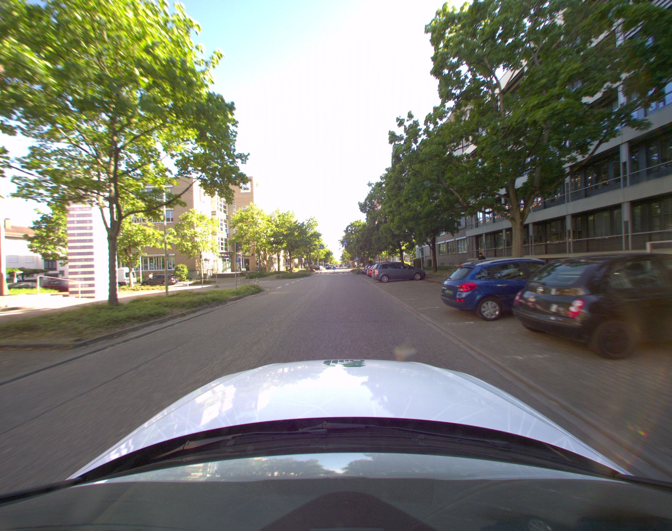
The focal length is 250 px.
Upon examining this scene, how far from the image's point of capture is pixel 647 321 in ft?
12.0

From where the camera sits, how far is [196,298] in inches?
461

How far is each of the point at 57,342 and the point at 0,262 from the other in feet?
64.3

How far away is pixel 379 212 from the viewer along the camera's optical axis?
31920mm

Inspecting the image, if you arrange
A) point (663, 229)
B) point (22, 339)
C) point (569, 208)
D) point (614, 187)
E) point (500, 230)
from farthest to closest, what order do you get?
point (500, 230)
point (569, 208)
point (614, 187)
point (663, 229)
point (22, 339)

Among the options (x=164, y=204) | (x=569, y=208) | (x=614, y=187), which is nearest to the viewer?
(x=164, y=204)

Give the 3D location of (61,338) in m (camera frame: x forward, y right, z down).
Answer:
(5.90, -6.55, 1.72)

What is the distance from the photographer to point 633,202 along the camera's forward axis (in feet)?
51.8

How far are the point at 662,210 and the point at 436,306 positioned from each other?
664 inches

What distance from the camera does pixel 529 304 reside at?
4660 millimetres

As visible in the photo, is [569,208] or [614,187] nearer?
[614,187]

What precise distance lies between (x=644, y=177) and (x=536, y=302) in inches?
751

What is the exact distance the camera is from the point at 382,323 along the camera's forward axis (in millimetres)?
6656

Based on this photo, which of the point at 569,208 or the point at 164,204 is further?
the point at 569,208

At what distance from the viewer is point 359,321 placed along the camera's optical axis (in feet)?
22.7

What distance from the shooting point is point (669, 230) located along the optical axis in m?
13.3

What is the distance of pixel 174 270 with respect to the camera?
37.1 metres

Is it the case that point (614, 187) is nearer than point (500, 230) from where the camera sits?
Yes

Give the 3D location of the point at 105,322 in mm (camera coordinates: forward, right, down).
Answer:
(6906, -6449, 1587)

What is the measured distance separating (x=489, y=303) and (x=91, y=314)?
36.2 ft

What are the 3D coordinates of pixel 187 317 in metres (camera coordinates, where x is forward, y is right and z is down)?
(8.62, -5.24, 1.80)

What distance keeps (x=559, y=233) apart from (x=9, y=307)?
37.8 meters

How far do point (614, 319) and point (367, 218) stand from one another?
109 ft
